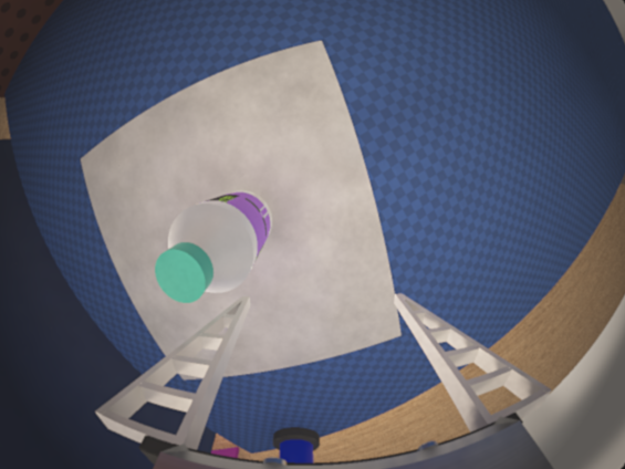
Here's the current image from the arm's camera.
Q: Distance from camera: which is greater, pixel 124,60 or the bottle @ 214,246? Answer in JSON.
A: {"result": "pixel 124,60"}
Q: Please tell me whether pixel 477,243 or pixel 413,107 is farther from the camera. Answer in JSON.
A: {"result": "pixel 477,243"}
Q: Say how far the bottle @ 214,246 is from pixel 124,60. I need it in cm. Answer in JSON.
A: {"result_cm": 29.9}
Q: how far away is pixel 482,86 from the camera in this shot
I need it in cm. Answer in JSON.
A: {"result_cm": 21.4}
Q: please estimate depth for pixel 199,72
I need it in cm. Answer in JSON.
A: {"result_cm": 20.4}
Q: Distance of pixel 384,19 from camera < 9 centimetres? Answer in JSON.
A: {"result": false}
